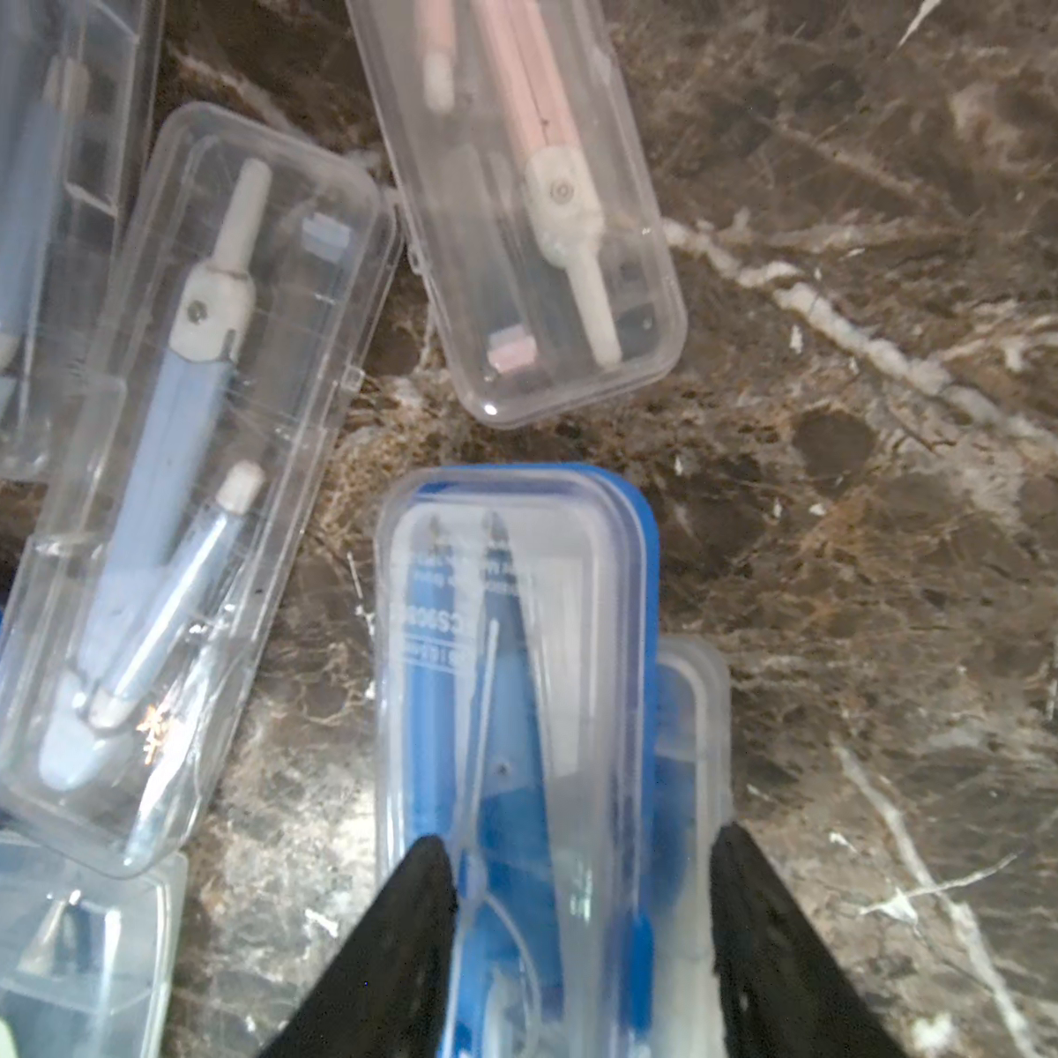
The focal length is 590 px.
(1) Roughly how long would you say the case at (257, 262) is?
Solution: Roughly 5.7 inches.
